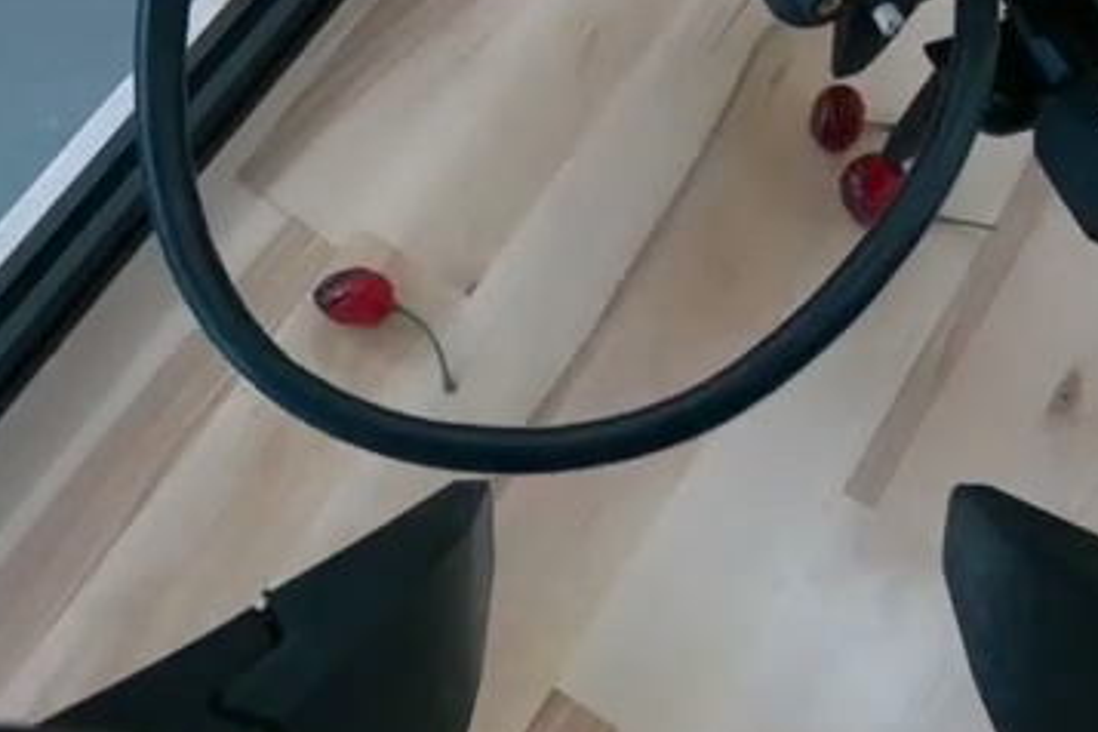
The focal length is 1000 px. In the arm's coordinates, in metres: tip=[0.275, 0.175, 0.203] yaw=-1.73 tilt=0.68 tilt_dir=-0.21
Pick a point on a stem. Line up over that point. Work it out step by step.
Stem: at (441, 349)
Spot straight below the gripper: (641, 635)
Error right in the image ≈ -0.064 m
Error up in the image ≈ 0.087 m
Image right, in the arm's axes = (cos(yaw), sin(yaw)) = (cos(-1.73), sin(-1.73)) = (-0.159, -0.987)
Image up, in the arm's axes = (-sin(yaw), cos(yaw)) = (0.987, -0.159)
Move = error right * image right + error up * image up = -0.064 * (-0.159, -0.987) + 0.087 * (0.987, -0.159) = (0.096, 0.049) m
Target = tip + move = (0.275, 0.175) + (0.096, 0.049) = (0.371, 0.224) m
Length of the move = sqrt(0.096^2 + 0.049^2) = 0.108 m
Lined up already (within 0.02 m)? 0.108 >= 0.02, so no
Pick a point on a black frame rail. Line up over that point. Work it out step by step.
Black frame rail: at (106, 250)
Spot straight below the gripper: (641, 635)
Error right in the image ≈ -0.167 m
Error up in the image ≈ 0.113 m
Image right, in the arm's axes = (cos(yaw), sin(yaw)) = (cos(-1.73), sin(-1.73)) = (-0.159, -0.987)
Image up, in the arm's axes = (-sin(yaw), cos(yaw)) = (0.987, -0.159)
Move = error right * image right + error up * image up = -0.167 * (-0.159, -0.987) + 0.113 * (0.987, -0.159) = (0.138, 0.147) m
Target = tip + move = (0.275, 0.175) + (0.138, 0.147) = (0.413, 0.322) m
Length of the move = sqrt(0.138^2 + 0.147^2) = 0.202 m
Lined up already (within 0.02 m)? 0.202 >= 0.02, so no
